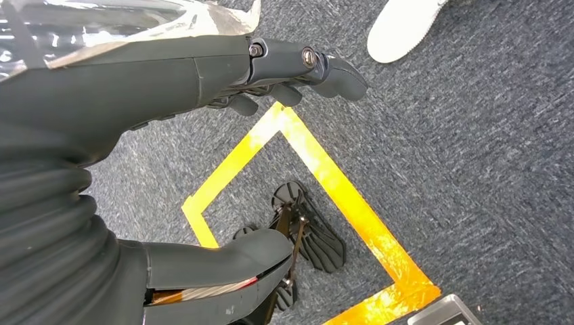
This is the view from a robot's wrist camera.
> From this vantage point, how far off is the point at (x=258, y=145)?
Approximately 76.8 cm
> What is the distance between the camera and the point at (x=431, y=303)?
Approximately 56.4 cm
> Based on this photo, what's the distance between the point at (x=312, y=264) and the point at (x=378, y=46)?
Approximately 49.8 cm
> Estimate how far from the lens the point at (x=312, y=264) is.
Approximately 67.8 cm
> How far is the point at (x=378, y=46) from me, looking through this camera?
Approximately 60.3 cm
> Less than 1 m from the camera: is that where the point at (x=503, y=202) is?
Yes
